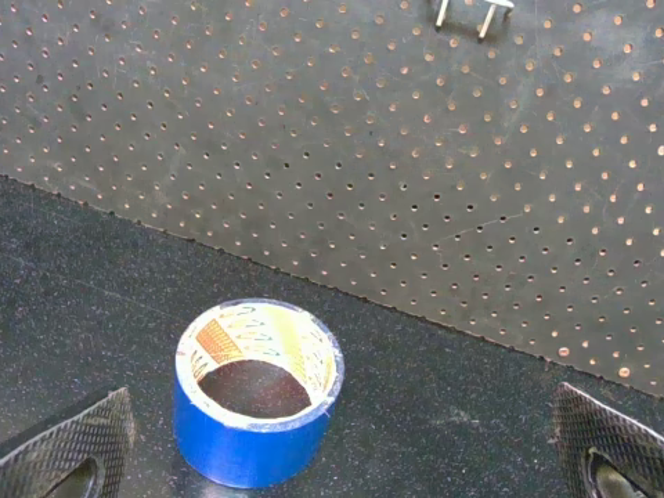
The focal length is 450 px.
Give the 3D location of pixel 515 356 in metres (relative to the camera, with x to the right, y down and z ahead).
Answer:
(0.150, 0.088, 0.365)

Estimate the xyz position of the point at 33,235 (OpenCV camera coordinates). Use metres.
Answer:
(-0.230, -0.010, 0.354)

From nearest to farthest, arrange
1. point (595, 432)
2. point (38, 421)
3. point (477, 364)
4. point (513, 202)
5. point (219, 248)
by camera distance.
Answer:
1. point (595, 432)
2. point (38, 421)
3. point (513, 202)
4. point (477, 364)
5. point (219, 248)

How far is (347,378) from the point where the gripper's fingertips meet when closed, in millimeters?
215

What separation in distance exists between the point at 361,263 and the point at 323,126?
0.367ft

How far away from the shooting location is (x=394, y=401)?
298mm

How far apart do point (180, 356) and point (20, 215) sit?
0.240 m

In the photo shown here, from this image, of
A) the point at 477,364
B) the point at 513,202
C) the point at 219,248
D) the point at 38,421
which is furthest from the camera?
the point at 219,248

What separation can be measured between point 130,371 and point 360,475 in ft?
0.485

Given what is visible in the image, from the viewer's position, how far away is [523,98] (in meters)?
0.295

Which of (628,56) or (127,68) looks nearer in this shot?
(628,56)

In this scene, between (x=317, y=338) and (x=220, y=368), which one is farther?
(x=220, y=368)

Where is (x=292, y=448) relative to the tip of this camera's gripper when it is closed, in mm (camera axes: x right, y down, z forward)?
(-22, 68, 124)

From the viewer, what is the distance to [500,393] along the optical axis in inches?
12.81

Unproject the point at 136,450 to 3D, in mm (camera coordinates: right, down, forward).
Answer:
(-101, 104, 235)

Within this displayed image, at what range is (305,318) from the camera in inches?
10.73

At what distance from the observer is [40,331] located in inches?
11.09

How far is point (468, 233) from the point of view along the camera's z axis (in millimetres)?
340

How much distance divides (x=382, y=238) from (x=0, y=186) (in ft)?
1.089

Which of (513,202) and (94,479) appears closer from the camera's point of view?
(94,479)

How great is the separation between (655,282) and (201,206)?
0.357 meters

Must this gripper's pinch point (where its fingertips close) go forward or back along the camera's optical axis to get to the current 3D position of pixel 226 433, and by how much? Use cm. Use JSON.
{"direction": "forward", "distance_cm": 10.9}

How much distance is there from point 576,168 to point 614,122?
1.41 inches

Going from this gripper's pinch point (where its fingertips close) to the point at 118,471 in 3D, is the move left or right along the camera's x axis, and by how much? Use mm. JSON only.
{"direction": "left", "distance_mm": 46}

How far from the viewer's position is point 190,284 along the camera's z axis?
0.349 meters

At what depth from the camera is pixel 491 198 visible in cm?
32.6

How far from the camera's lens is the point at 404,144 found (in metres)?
0.324
